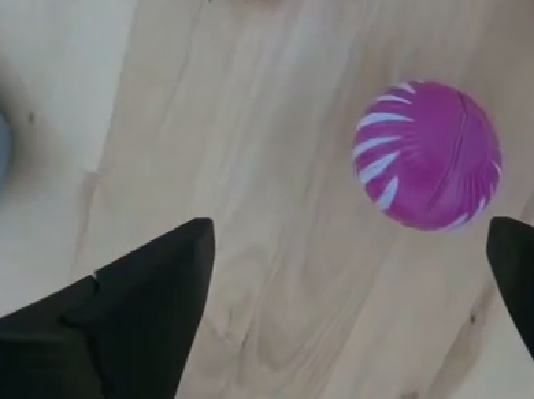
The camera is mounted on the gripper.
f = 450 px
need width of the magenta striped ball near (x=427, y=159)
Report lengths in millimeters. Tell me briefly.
Maybe 50 millimetres.
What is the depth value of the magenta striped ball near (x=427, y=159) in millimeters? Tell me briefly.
Somewhere near 145 millimetres.
